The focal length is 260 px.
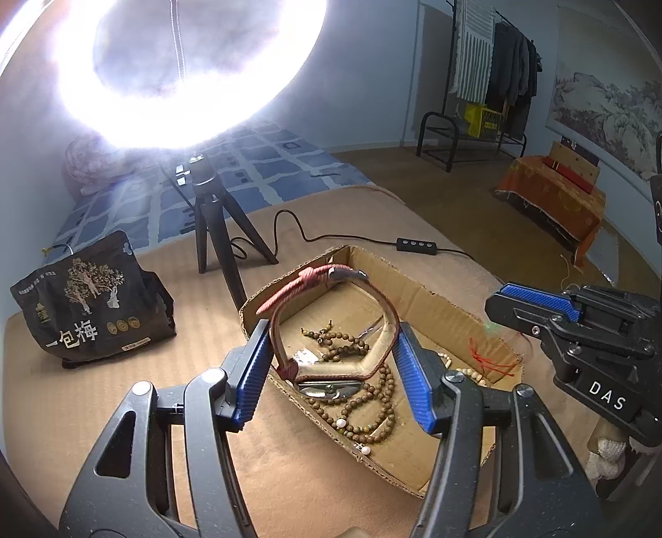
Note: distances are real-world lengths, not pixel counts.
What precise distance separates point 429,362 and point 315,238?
0.355 m

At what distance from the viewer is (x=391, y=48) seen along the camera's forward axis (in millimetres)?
1307

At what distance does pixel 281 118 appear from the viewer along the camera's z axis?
1.369 metres

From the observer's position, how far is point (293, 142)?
900mm

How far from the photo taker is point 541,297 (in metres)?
0.116

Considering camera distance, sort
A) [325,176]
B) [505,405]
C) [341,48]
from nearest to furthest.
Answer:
[505,405], [325,176], [341,48]

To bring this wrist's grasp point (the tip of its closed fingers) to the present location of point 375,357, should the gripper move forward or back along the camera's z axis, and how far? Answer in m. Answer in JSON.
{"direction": "back", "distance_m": 0.029}

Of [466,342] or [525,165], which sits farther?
[525,165]

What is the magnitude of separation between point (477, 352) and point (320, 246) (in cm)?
28.2

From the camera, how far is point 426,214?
3.765ft

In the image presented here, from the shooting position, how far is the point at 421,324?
0.284 m

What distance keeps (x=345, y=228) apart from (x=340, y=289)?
0.147 m

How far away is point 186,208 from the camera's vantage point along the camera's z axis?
1.719ft

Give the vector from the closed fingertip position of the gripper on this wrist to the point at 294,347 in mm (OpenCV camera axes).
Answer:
(-41, 61, 138)

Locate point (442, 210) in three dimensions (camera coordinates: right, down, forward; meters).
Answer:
(0.560, -0.253, 1.186)

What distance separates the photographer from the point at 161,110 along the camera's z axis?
16.1cm

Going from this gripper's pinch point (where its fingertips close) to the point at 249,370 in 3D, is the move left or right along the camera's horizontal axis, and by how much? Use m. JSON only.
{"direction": "left", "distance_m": 0.028}

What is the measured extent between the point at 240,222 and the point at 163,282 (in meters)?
0.174

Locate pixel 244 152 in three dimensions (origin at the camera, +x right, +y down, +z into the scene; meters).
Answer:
(-0.309, -0.384, 0.806)

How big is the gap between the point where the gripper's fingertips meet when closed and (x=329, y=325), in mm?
161

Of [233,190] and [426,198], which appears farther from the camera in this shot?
[426,198]

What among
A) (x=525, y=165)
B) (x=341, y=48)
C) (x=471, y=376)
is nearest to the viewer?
(x=471, y=376)

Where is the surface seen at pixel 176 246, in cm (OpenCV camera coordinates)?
(-28.2, -2.6, 40.0)

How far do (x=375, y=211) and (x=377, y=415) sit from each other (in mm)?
382

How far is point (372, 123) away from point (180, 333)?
1.873 metres

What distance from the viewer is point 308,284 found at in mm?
113
